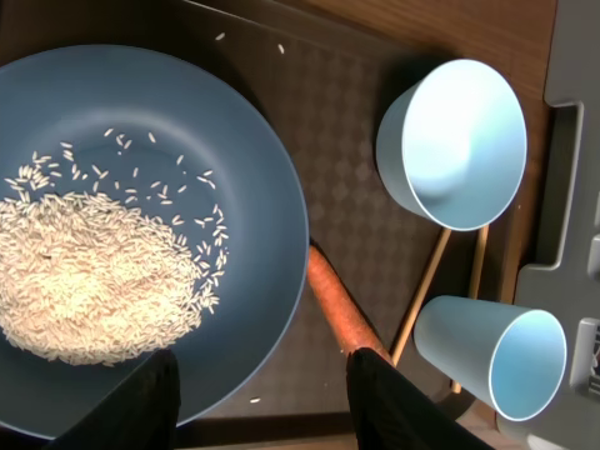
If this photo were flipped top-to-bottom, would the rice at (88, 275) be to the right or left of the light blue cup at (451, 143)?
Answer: left
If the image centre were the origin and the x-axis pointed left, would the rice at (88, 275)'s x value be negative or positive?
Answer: positive
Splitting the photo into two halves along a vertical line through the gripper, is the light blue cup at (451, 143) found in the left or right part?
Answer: right
